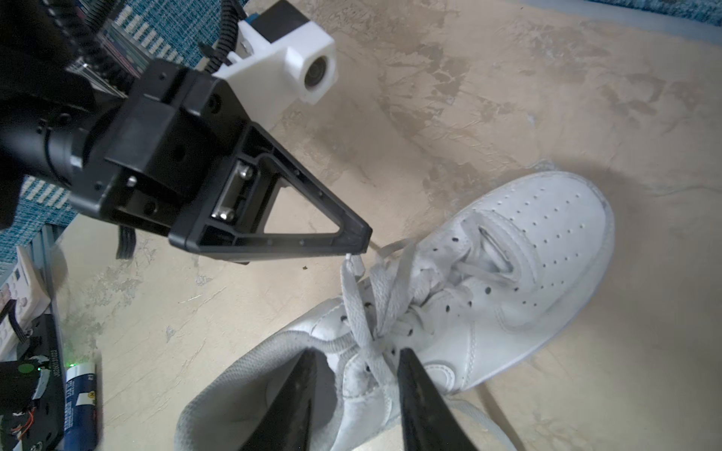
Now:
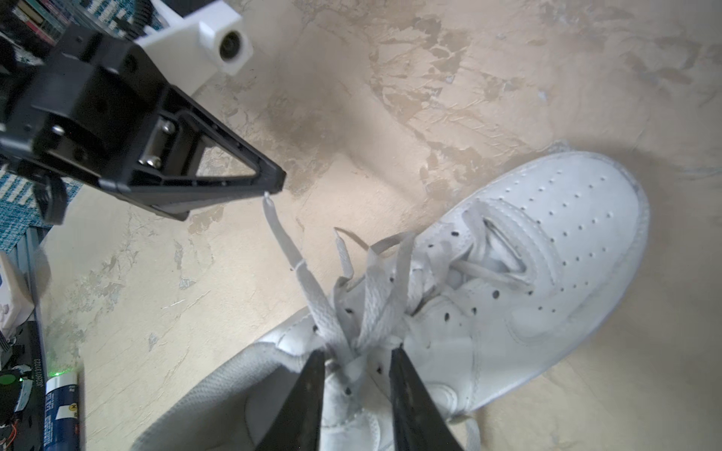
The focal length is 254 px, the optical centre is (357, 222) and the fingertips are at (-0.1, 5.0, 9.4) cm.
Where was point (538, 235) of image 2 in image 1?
[523, 241]
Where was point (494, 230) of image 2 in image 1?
[487, 237]
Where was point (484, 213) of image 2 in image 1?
[479, 222]
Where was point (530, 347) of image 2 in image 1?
[516, 335]
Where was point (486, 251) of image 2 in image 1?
[481, 254]
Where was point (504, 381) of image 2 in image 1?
[493, 364]
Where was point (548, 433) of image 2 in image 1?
[531, 412]
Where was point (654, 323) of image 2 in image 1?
[618, 317]
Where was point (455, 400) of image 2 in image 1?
[453, 379]
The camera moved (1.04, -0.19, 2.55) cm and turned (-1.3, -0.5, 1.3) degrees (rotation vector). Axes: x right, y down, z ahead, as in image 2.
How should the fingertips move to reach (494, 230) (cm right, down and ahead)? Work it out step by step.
In image 1: (487, 237)
Lens distortion: small
Corrected for the turn = (487, 237) rotated by (1.3, 0.5, -1.3) degrees = (490, 228)
Shift in x = 490 − 494 = -4 px, too small to triangulate
Estimated depth ≈ 12.5 cm
Right of the camera = (x − centre x) × depth / focal length = (494 − 357) × 12.5 / 254 = 6.7 cm
Down from the camera = (y − centre y) × depth / focal length = (230 − 222) × 12.5 / 254 = 0.4 cm
Offset = (right, down, depth) − fingertips = (6.7, 0.4, 12.5) − (-0.1, 5.0, 9.4) = (6.8, -4.6, 3.1) cm
Between the fingers? no
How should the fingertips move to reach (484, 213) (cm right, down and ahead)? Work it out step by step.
In image 1: (479, 222)
Lens distortion: small
Corrected for the turn = (479, 222) rotated by (1.3, 0.5, -1.3) degrees = (482, 213)
Shift in x = 482 − 484 = -2 px, too small to triangulate
Estimated depth ≈ 12.9 cm
Right of the camera = (x − centre x) × depth / focal length = (484 − 357) × 12.9 / 254 = 6.5 cm
Down from the camera = (y − centre y) × depth / focal length = (213 − 222) × 12.9 / 254 = -0.5 cm
Offset = (right, down, depth) − fingertips = (6.5, -0.5, 12.9) − (-0.1, 5.0, 9.4) = (6.6, -5.5, 3.5) cm
Between the fingers? no
